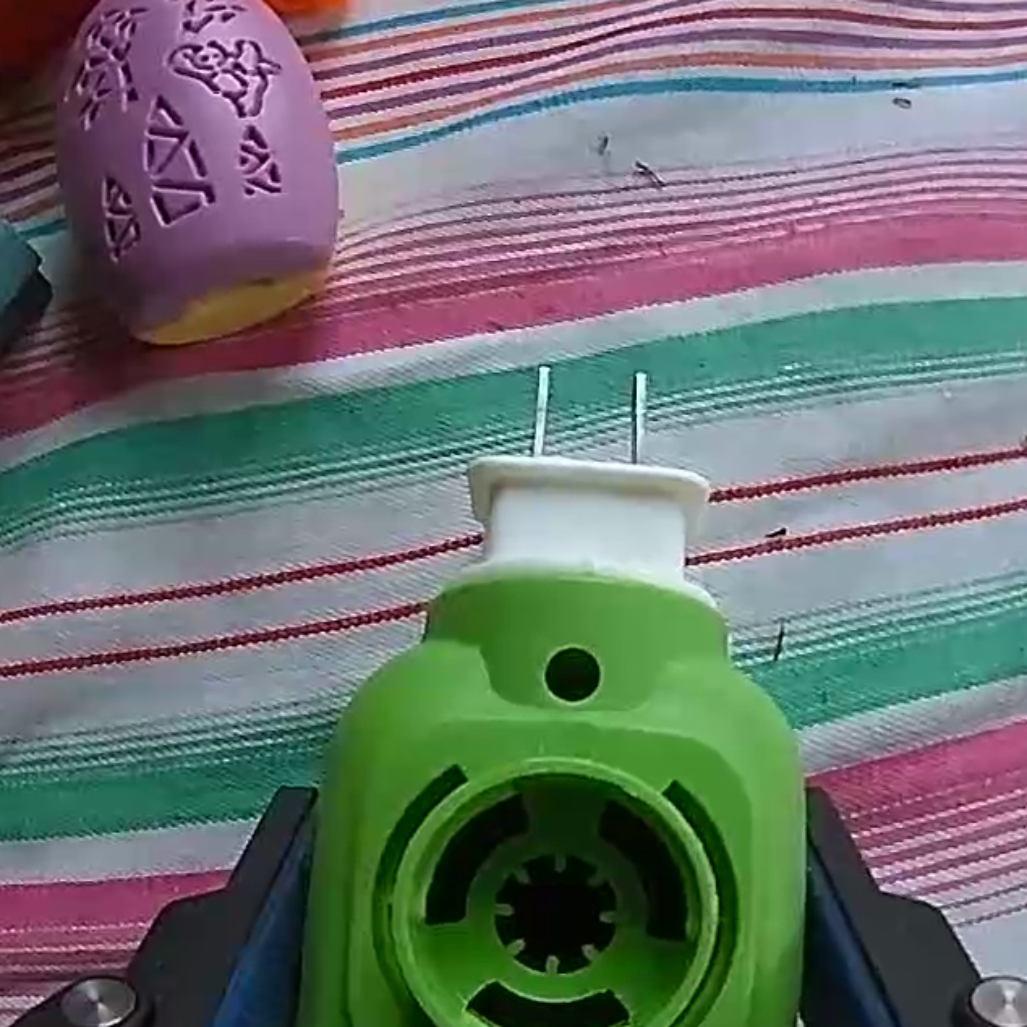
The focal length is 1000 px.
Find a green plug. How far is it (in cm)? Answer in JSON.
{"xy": [561, 830], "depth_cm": 8.6}
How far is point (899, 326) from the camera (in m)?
0.139
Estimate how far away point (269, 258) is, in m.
0.129
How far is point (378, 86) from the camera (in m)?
0.157
